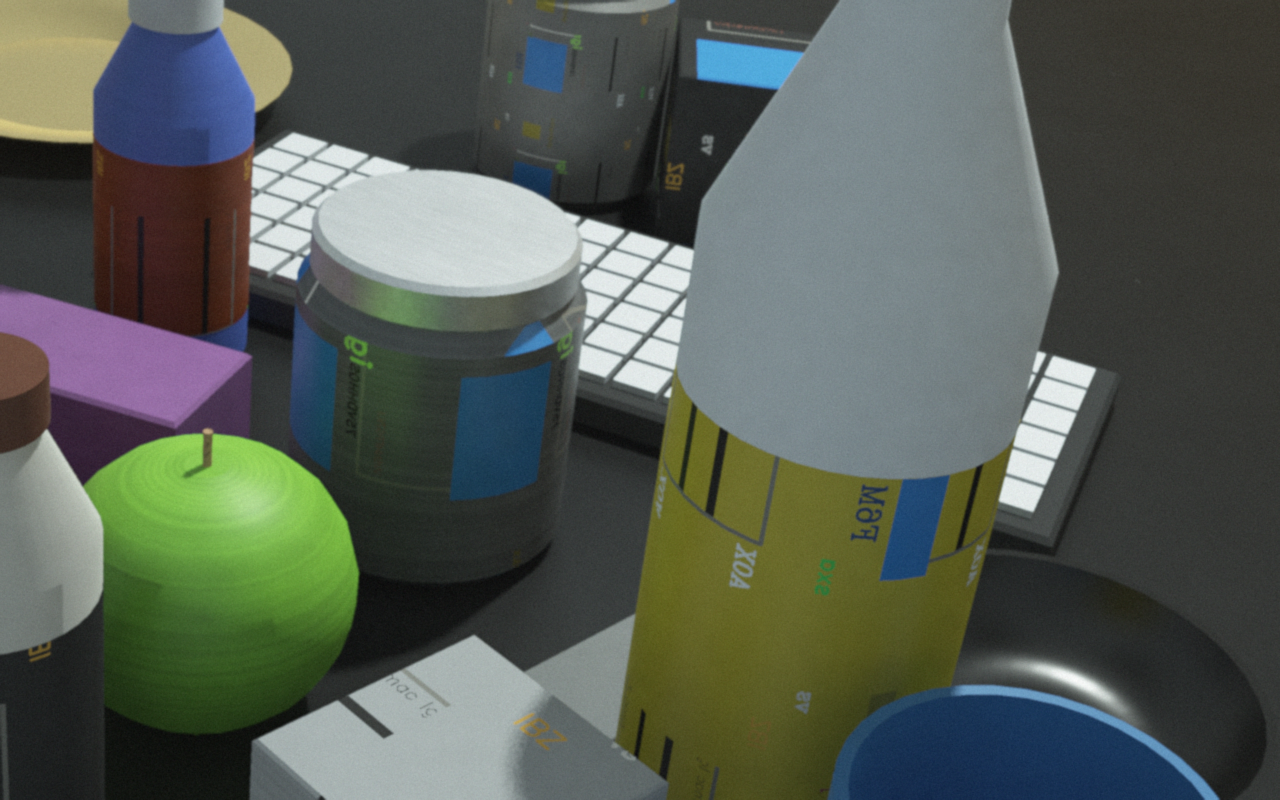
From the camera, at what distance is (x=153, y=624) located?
1.642ft

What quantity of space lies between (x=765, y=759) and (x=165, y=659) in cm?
15.5

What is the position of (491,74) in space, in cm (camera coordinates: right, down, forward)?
(-6.1, -13.4, 83.7)

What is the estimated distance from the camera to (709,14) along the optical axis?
1.082 metres

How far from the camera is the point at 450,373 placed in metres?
0.569

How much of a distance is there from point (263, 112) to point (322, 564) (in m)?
0.422

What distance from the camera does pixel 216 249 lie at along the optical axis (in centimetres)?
68.1

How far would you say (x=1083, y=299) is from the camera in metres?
0.843

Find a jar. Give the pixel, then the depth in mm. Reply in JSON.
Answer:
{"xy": [438, 371], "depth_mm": 568}

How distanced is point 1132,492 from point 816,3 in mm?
482

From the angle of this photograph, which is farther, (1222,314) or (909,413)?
(1222,314)

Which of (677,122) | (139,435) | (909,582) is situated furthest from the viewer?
(677,122)

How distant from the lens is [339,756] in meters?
0.412

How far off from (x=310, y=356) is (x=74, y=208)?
252 mm

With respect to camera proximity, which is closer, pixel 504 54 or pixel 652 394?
pixel 652 394

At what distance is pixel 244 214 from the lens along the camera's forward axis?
2.257ft

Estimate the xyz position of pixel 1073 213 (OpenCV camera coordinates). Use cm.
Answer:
(19.5, -8.4, 91.8)

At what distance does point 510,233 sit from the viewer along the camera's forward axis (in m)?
0.594
